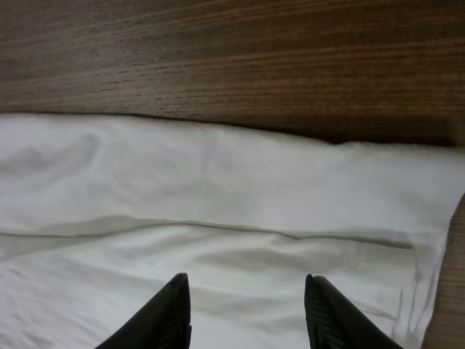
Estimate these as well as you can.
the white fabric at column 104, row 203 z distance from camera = 9 inches
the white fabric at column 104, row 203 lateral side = Left
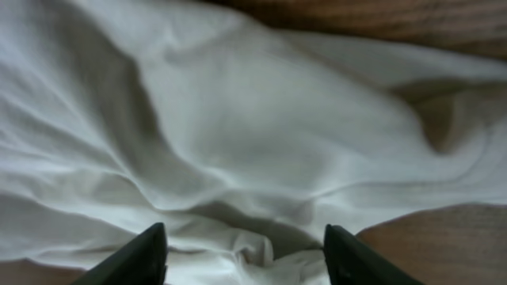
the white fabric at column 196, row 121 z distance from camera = 4 inches
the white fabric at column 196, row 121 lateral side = Left
